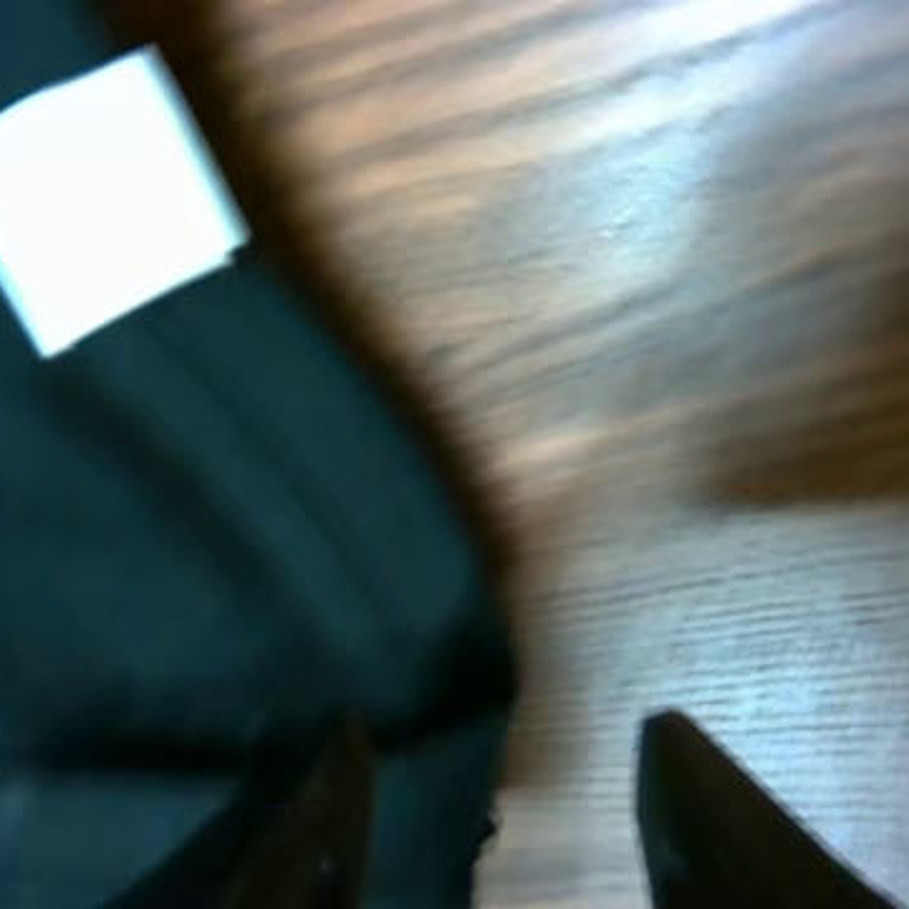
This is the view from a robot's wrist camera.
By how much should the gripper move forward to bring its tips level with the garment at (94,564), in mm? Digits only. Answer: 65
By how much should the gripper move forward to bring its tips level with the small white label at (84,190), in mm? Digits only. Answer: 66
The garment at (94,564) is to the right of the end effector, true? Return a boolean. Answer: false
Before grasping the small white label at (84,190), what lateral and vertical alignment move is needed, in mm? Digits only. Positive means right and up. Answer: [-68, +55]
